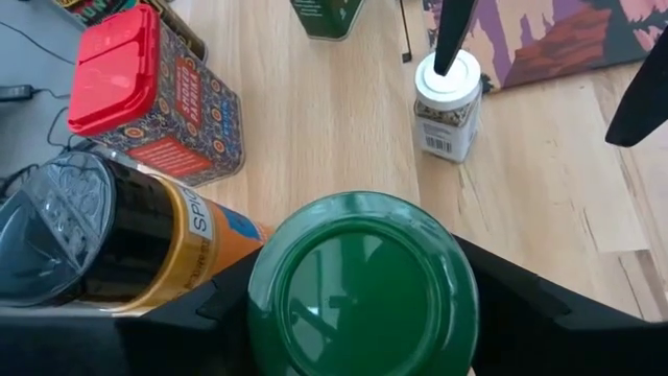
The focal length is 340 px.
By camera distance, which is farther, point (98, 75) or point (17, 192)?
point (98, 75)

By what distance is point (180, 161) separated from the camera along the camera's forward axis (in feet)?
0.617

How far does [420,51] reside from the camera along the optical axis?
37.1cm

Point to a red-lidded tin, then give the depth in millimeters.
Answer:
(137, 89), 146 millimeters

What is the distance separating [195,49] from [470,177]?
25.4cm

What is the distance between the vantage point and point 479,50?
34.2 cm

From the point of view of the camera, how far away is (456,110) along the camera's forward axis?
242 millimetres

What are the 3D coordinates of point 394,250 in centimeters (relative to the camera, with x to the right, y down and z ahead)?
(1.2, 1.2, 7.1)

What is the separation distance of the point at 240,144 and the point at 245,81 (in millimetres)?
52

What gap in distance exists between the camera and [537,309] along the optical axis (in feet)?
0.201

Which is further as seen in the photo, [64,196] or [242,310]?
[64,196]

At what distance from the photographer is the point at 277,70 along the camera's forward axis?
23.2cm

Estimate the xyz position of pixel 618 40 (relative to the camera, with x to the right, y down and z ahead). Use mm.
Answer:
(255, -137, 303)

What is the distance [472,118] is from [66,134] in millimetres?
2169

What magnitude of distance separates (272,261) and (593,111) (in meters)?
0.344

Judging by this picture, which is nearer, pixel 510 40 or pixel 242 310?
pixel 242 310

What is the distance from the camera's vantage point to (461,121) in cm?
25.3

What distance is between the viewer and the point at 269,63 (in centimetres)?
23.6
